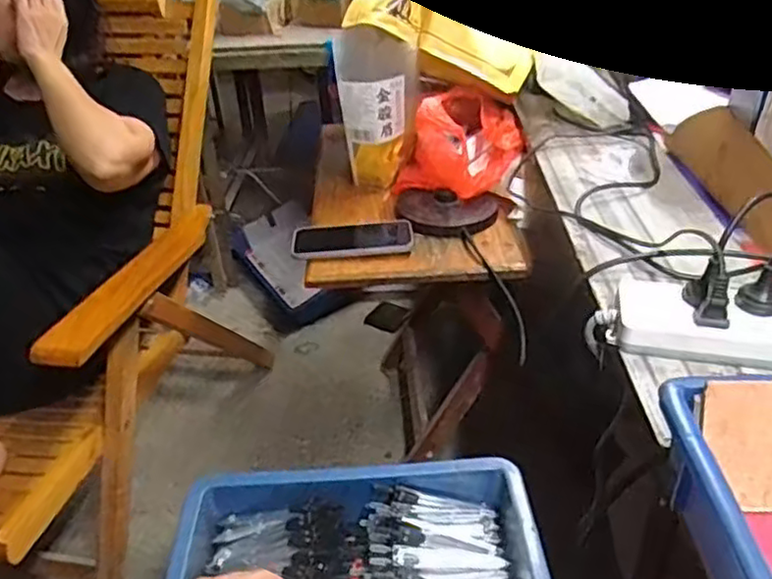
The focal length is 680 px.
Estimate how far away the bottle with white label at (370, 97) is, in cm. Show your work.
Edges: (371, 26), (383, 189)
Real size ≈ 24.4 cm
Apparent size = √((383 − 371)² + (189 − 26)²) = 163 px
Depth = focal length × real size / apparent size = 680 × 24.4 / 163 = 101.8 cm
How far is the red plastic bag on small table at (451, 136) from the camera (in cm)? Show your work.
Edges: (393, 191), (517, 119)
Real size ≈ 21.2 cm
Apparent size = √((517 − 393)² + (191 − 119)²) = 143 px
Depth = focal length × real size / apparent size = 680 × 21.2 / 143 = 100.8 cm
